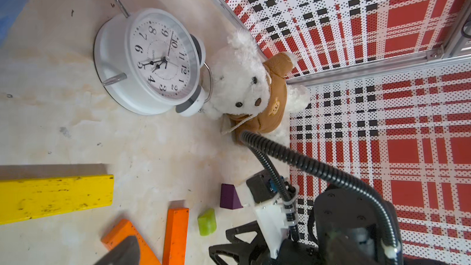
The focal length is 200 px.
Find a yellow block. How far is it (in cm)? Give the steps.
Position in the image: (12, 200)
Endpoints: (40, 178), (47, 215)
Size in pixels = √((47 - 40)² + (215 - 178)²) = 38 px
Real size ≈ 2.9 cm
Depth = focal length · real size / size in pixels = 200 · 2.9 / 38 = 15.3 cm
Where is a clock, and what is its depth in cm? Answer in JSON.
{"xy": [149, 55], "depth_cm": 22.5}
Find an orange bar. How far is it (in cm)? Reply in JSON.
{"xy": [177, 220], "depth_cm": 28.2}
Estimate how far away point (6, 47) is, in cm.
16.3
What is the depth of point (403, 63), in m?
0.62
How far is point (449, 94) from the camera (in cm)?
57.1
